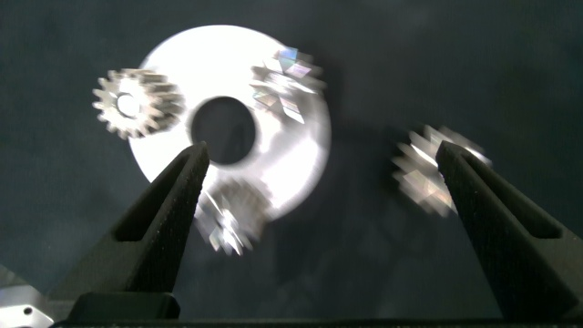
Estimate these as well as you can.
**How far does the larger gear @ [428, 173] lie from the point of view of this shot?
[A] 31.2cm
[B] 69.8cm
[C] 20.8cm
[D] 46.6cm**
C

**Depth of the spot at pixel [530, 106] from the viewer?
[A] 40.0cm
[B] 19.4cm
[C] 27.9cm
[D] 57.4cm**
B

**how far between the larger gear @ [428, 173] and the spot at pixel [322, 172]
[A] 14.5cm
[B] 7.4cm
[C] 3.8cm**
B

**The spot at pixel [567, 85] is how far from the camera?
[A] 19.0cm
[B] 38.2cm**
A

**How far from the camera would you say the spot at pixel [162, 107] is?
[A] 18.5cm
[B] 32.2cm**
A

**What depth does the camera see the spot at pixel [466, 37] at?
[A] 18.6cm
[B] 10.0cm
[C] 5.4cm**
A

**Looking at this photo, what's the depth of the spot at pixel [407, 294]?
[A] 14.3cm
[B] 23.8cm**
B

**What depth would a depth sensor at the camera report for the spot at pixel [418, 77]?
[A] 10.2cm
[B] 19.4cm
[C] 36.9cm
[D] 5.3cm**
B

